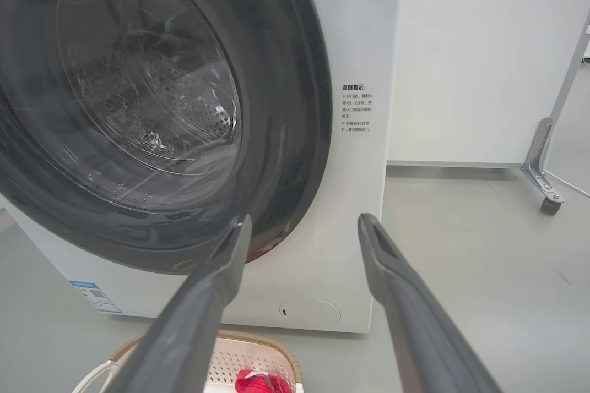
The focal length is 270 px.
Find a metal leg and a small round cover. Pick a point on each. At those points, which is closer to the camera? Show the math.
Metal leg: at (538, 156), depth: about 86.0 cm
Small round cover: at (309, 312), depth: about 49.3 cm
Comparison: 49.3 < 86.0
Closer to the camera: small round cover
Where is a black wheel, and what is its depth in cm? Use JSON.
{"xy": [550, 206], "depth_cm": 77.0}
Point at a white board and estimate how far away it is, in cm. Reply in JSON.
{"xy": [475, 79], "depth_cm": 75.4}
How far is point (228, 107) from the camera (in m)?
0.327
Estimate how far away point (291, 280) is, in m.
0.443
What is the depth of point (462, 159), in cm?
90.0
